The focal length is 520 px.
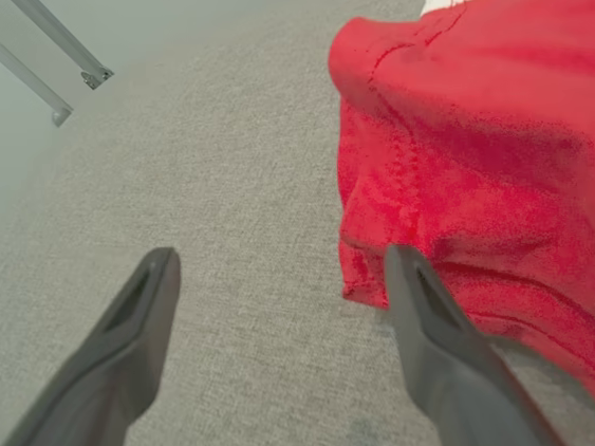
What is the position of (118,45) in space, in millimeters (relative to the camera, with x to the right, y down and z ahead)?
(-355, -352, 1011)

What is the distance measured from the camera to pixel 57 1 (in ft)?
3.18

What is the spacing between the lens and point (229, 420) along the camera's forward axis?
18.2cm

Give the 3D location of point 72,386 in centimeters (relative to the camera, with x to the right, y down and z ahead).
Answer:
(-3.2, 2.3, 7.2)

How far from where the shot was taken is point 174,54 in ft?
1.59

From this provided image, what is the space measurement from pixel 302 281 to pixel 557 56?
0.12 metres

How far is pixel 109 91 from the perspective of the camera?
0.52 metres

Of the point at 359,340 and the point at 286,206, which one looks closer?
the point at 359,340

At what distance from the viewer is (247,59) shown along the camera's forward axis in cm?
36.6

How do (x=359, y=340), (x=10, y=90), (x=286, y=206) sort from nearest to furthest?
(x=359, y=340)
(x=286, y=206)
(x=10, y=90)

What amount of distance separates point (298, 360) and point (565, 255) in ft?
0.33

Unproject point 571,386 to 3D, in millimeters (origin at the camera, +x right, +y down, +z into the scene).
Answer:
(67, 40, 133)

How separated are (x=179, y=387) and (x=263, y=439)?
50mm

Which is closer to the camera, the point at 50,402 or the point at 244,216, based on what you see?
the point at 50,402

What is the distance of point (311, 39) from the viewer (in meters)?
0.33

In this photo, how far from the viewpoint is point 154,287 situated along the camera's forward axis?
93 millimetres

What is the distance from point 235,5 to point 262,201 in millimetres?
664

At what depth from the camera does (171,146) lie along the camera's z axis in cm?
33.8

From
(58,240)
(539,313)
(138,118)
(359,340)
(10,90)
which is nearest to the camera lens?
(539,313)

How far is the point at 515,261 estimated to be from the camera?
11.8 centimetres

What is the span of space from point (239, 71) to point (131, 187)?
0.358 feet

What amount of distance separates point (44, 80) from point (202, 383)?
1.03 m

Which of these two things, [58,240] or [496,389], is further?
[58,240]
